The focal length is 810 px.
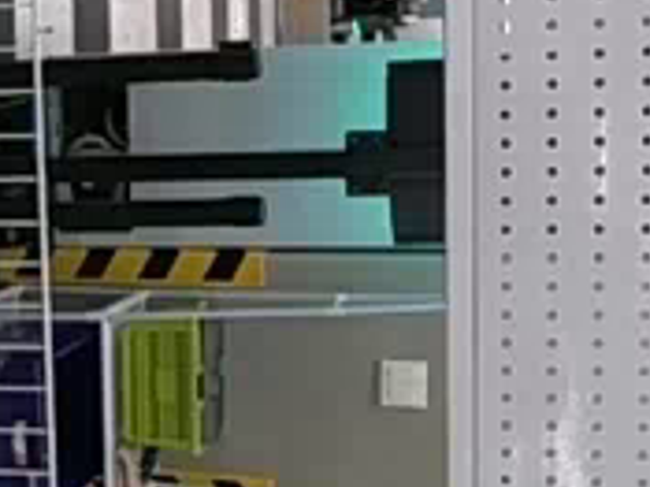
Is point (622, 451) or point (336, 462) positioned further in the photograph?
point (336, 462)

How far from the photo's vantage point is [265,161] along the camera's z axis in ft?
4.560

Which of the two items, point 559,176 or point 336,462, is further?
point 336,462

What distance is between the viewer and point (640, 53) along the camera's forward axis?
0.426m

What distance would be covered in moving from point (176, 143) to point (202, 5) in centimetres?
100.9

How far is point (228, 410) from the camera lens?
225.3 centimetres

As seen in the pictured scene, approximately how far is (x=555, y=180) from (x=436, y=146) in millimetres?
926

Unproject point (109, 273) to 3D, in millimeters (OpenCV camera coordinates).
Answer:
(-599, 80, 2220)

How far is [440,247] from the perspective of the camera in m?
2.137

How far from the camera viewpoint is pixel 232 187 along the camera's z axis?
2.233 m

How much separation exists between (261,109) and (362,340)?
67.9cm

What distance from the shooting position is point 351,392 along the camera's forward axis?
2200 millimetres

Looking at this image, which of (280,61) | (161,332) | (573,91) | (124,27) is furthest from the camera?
(124,27)

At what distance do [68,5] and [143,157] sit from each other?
1.042 meters

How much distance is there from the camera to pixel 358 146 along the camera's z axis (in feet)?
4.493

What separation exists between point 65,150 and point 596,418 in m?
2.009

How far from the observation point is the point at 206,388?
1.987 metres

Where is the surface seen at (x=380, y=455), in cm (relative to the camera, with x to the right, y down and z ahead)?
(14.5, 56.2, 220.7)

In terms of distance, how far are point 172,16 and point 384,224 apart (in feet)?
3.974

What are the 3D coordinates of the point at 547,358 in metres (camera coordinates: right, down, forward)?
(0.123, 0.063, 0.460)

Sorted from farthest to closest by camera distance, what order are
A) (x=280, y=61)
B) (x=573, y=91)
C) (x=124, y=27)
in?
(x=124, y=27) > (x=280, y=61) > (x=573, y=91)

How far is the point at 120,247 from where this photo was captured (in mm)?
2270

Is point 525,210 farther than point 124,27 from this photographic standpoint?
No
